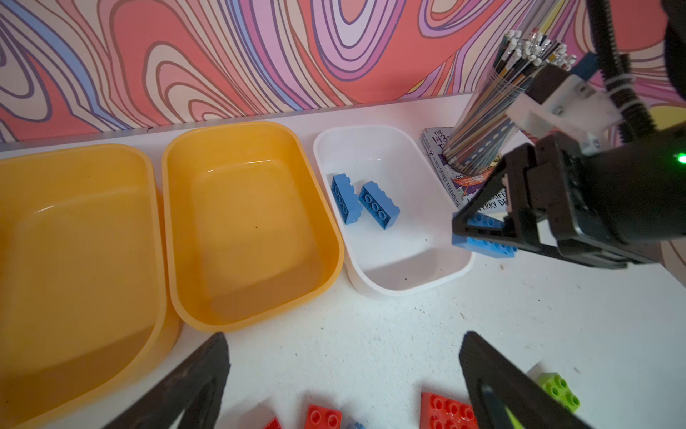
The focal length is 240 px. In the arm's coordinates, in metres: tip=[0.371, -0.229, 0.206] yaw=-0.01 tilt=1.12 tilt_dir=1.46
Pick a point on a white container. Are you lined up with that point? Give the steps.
White container: pixel (401, 260)
Where the gripper would land if it went straight down: (307, 383)
Gap right in the picture ≈ 0.120 m
Gap up in the picture ≈ 0.134 m
Picture right, in the arm's axes = (cos(yaw), sin(yaw)) = (cos(-0.01), sin(-0.01)) = (1.000, -0.010)
Picture up, in the arm's axes = (-sin(yaw), cos(yaw)) = (0.010, 1.000)
Move = gap right × picture right + gap up × picture up = 0.120 × (1.000, -0.010) + 0.134 × (0.010, 1.000) = (0.121, 0.133) m
New position = tip + move = (0.371, -0.229) + (0.121, 0.133) = (0.492, -0.096) m
Distance to move = √(0.121² + 0.133²) = 0.180 m
Lined up (within 0.02 m)? 0.180 ≥ 0.02, so no
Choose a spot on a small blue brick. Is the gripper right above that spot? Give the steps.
Small blue brick: pixel (341, 188)
Where the gripper would land if it went straight down: (307, 383)
Gap right in the picture ≈ 0.029 m
Gap up in the picture ≈ 0.215 m
Picture right, in the arm's axes = (cos(yaw), sin(yaw)) = (cos(-0.01), sin(-0.01)) = (1.000, -0.010)
Picture up, in the arm's axes = (-sin(yaw), cos(yaw)) = (0.010, 1.000)
Move = gap right × picture right + gap up × picture up = 0.029 × (1.000, -0.010) + 0.215 × (0.010, 1.000) = (0.031, 0.215) m
New position = tip + move = (0.371, -0.229) + (0.031, 0.215) = (0.402, -0.014) m
Distance to move = √(0.031² + 0.215²) = 0.217 m
Lined up (within 0.02 m)? 0.217 ≥ 0.02, so no
